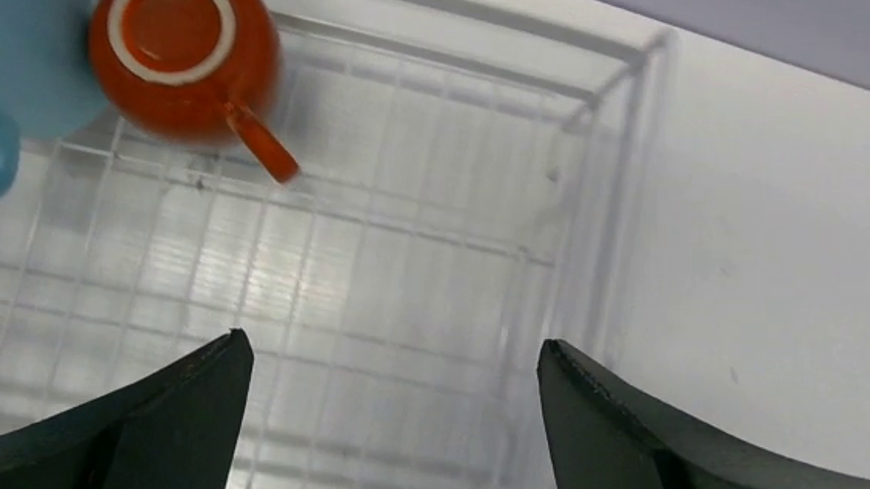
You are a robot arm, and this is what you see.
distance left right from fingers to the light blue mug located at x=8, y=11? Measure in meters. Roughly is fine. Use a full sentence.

The off-center distance of the light blue mug located at x=8, y=11 from the gripper centerline is 0.15 meters to the left.

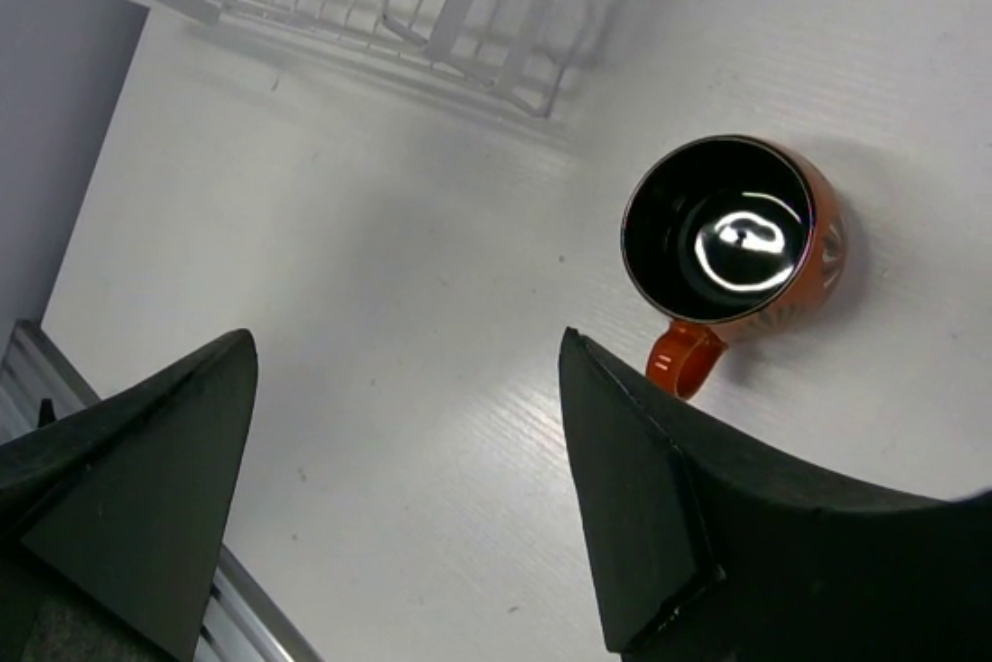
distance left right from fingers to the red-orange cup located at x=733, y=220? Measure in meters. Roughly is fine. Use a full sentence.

The off-center distance of the red-orange cup located at x=733, y=220 from the gripper centerline is 0.13 meters to the right.

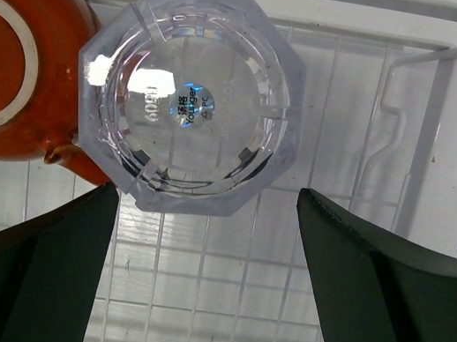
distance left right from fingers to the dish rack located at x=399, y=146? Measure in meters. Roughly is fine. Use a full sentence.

The off-center distance of the dish rack located at x=399, y=146 from the gripper centerline is 0.13 meters to the right.

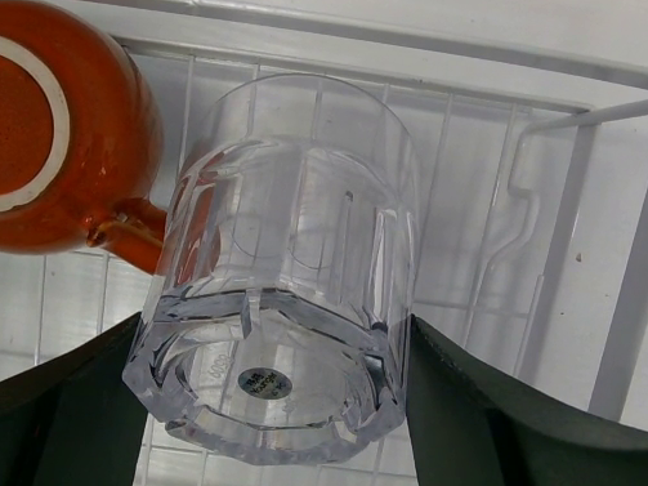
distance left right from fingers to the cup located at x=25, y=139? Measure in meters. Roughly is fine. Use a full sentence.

The off-center distance of the cup located at x=25, y=139 from the gripper centerline is 0.07 meters to the left.

